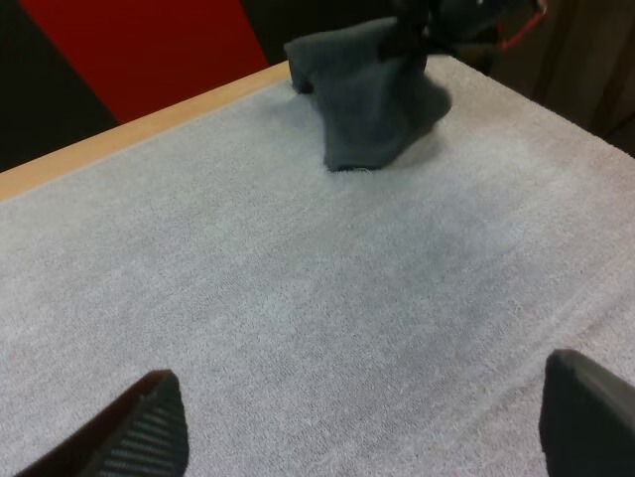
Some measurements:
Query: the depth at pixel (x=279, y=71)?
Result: The camera depth at pixel (x=279, y=71) is 0.723 metres.
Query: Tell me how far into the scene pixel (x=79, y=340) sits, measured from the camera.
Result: Pixel (x=79, y=340) is at a depth of 0.455 metres.
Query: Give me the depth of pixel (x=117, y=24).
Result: Looking through the camera, pixel (x=117, y=24) is about 0.853 metres away.
